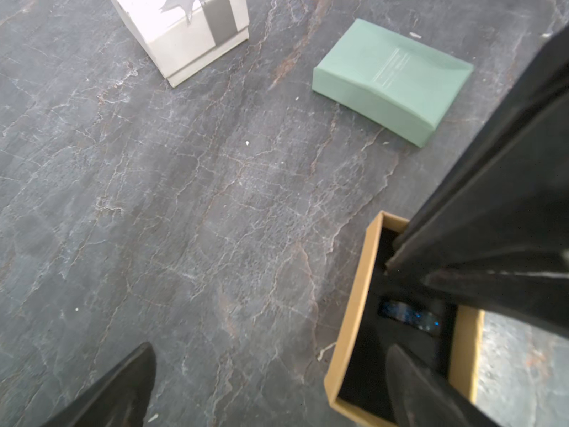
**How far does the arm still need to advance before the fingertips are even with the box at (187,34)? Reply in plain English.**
Close to 135 millimeters.

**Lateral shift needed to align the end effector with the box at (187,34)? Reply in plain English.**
It comes to 57 millimeters to the left.

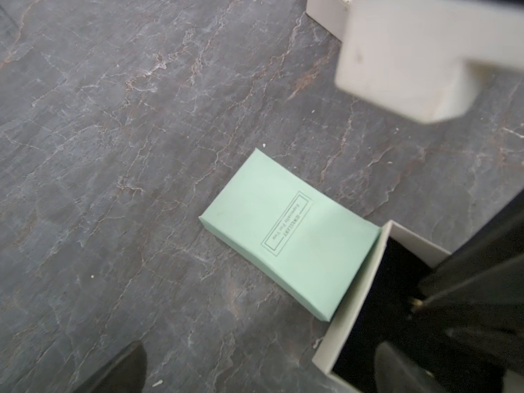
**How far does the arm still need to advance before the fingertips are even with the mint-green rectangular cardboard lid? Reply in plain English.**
Close to 40 millimeters.

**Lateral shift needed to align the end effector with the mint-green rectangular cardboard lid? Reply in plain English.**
It comes to 19 millimeters to the right.

